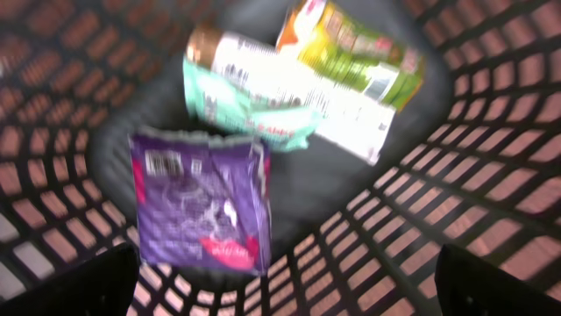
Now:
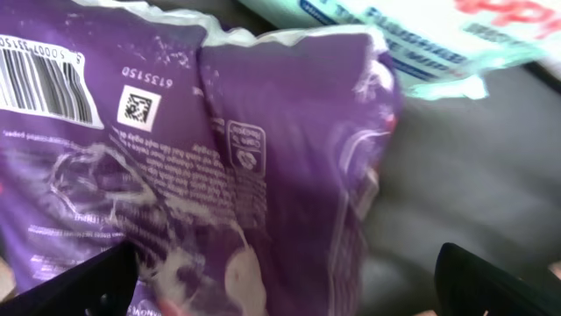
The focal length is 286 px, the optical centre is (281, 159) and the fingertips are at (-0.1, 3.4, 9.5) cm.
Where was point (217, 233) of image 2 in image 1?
[221, 197]
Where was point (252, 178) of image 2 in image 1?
[228, 182]
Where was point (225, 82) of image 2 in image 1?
[214, 156]
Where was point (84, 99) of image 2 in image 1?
[178, 167]
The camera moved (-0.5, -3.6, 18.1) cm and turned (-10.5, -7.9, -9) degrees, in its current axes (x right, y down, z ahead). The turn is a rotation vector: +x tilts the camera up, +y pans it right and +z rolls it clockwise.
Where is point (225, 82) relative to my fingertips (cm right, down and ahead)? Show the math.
Match in image 1: (214, 156)
Lens distortion: small
Corrected for the turn = (214, 156) rotated by (10.5, 7.9, 9) degrees = (259, 96)
Shift in x = 259 - 225 = 34 px
Pixels from centre = 259 - 281 = -22 px
Depth = (focal length * move right - pixels from centre * move ahead) / shift = (286 * (-0.5) - (-22) * 18.1) / 34 = (-143 - (-398.2)) / 34 = 255.2 / 34 = 7.5 cm
Right of the camera = (x - centre x) * depth / focal length = (225 - 281) * 7.5 / 286 = -1.5 cm
Down from the camera = (y - centre y) * depth / focal length = (82 - 159) * 7.5 / 286 = -2.0 cm
Offset = (right, down, depth) - fingertips = (-1.5, -2.0, 7.5) - (-0.1, 3.4, 9.5) = (-1.4, -5.4, -2.0) cm
Between the fingers? no
